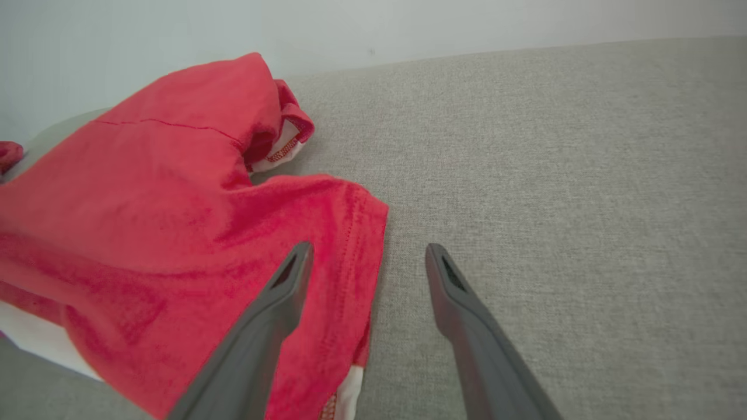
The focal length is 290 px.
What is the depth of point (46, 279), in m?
0.14
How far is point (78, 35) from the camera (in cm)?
55.3
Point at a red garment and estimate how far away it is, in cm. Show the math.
Location: (146, 240)
Endpoints: (87, 360), (310, 176)
Size in the image = √((310 − 87)² + (360 − 176)²) = 289 px
True size ≈ 13.6 cm
Distance = focal length × true size ÷ size in the image = 290 × 13.6 ÷ 289 = 13.6 cm
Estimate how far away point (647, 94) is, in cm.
18.7
